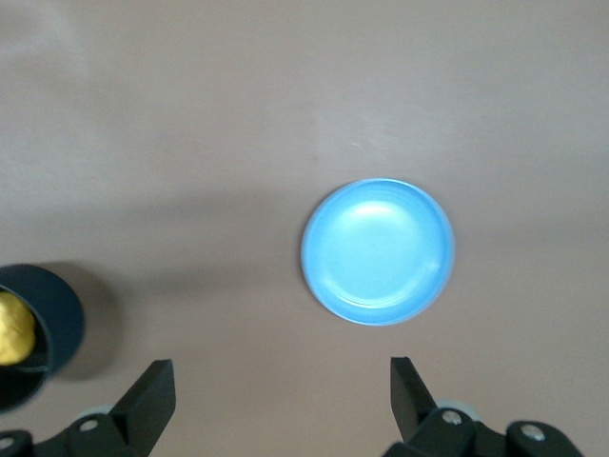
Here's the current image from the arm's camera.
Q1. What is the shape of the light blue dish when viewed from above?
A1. The light blue dish is circular.

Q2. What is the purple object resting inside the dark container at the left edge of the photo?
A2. The object inside the dark container is yellow rather than purple, and it appears as a rounded lump.

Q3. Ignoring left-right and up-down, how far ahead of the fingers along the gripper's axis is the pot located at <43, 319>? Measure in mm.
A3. 246 mm.

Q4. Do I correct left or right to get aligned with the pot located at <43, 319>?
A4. Left.

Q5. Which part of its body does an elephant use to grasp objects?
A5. Its trunk

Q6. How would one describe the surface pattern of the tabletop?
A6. Plain, without a distinct pattern

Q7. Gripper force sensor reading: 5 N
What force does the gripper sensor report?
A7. 5 N

